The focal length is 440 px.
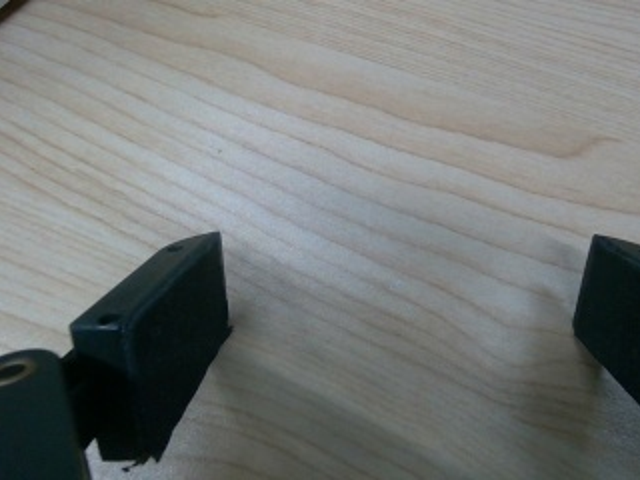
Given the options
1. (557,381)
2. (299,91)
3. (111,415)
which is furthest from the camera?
(299,91)

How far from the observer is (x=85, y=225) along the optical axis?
0.120 m

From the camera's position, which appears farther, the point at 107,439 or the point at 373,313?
the point at 373,313

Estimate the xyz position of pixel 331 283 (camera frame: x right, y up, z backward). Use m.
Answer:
(0.003, -0.010, -0.106)

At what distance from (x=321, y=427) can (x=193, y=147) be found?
0.084m

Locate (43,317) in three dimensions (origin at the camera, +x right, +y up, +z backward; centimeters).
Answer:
(-6.5, -1.8, -10.8)

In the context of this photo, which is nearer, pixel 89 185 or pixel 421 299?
pixel 421 299

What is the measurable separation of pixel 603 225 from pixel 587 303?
35 millimetres

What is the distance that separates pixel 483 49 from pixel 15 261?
0.149 metres

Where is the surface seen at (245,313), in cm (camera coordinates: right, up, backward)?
(-1.7, -1.7, -10.4)

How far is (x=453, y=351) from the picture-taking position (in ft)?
0.314

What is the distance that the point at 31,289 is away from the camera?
112mm

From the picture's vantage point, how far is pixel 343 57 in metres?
0.142

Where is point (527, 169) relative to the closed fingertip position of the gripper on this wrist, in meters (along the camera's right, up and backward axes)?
(0.039, 0.026, -0.005)

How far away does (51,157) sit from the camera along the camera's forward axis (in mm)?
132

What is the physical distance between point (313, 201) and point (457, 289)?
0.044m

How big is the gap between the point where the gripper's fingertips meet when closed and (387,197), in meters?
0.019

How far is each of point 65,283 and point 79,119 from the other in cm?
5.5

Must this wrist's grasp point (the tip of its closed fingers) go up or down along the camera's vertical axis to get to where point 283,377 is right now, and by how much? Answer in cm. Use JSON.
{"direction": "down", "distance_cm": 2.4}

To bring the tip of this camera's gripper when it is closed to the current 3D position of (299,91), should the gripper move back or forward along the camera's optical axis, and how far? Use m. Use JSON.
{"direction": "forward", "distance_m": 0.025}

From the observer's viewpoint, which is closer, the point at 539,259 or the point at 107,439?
the point at 107,439

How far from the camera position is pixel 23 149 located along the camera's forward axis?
134 mm

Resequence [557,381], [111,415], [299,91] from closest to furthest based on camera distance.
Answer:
[111,415] → [557,381] → [299,91]

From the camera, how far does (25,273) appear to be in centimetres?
11.4

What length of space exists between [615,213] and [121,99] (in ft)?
0.484

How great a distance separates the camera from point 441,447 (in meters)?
0.087

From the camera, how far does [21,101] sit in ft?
0.469
